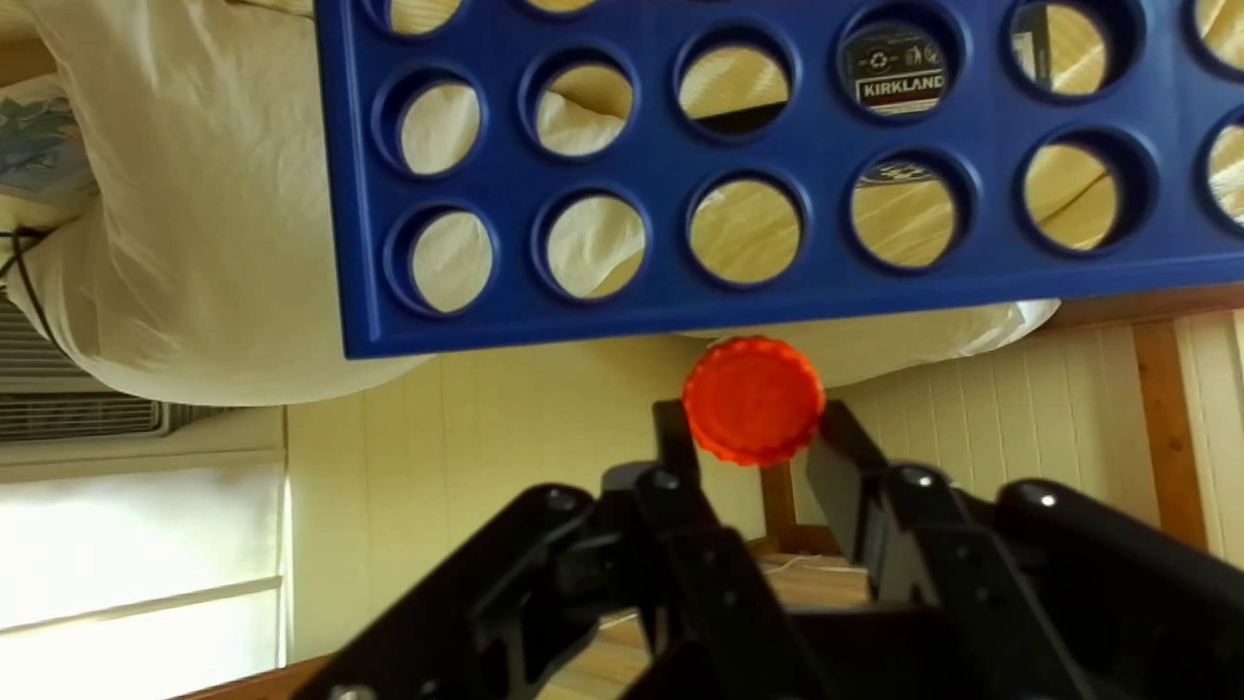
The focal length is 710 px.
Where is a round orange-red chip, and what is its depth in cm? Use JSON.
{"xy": [753, 392], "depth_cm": 15.7}
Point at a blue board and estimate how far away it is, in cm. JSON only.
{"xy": [1147, 122], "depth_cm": 14.5}
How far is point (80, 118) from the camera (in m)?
0.39
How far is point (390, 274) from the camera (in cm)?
16.8
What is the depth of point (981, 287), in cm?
15.0
